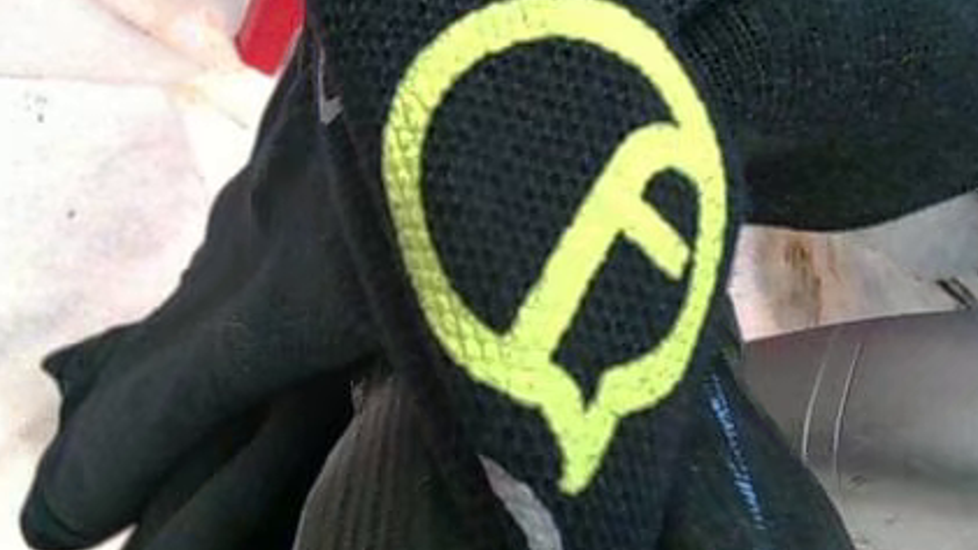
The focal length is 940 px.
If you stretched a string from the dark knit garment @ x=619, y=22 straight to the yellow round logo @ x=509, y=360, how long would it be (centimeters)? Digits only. 2
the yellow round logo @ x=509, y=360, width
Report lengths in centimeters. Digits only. 2
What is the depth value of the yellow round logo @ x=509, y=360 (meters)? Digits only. 0.06
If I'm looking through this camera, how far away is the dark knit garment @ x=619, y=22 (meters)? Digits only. 0.06
